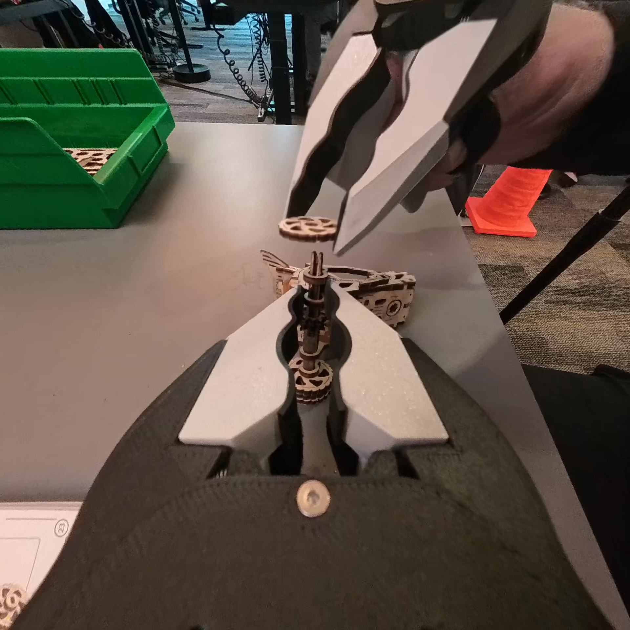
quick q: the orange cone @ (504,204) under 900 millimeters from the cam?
no
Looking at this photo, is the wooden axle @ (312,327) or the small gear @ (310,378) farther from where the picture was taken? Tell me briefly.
It would be the small gear.
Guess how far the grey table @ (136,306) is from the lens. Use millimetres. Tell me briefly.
Looks like 221 millimeters.
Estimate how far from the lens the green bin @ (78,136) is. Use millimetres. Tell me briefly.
Estimated at 369 millimeters.
